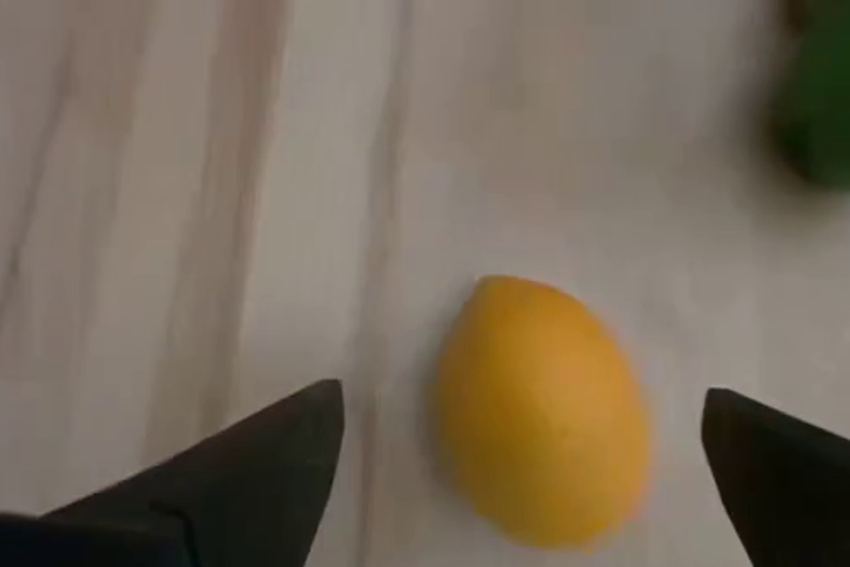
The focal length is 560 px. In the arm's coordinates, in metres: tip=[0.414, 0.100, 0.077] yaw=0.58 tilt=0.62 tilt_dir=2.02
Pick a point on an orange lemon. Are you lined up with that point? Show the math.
Orange lemon: at (540, 408)
Where the gripper would land if lowered vertically: (509, 416)
Offset right in the image: about 0.008 m
Offset up in the image: about 0.002 m
Image right, in the arm's axes = (cos(yaw), sin(yaw)) = (cos(0.58), sin(0.58)) = (0.836, 0.548)
Image up, in the arm's axes = (-sin(yaw), cos(yaw)) = (-0.548, 0.836)
Move = offset right * image right + offset up * image up = 0.008 * (0.836, 0.548) + 0.002 * (-0.548, 0.836) = (0.006, 0.006) m
New position = tip + move = (0.414, 0.100) + (0.006, 0.006) = (0.420, 0.106) m
Length of the move = sqrt(0.006^2 + 0.006^2) = 0.008 m
Lined up (within 0.02 m)? 0.008 < 0.02, so yes
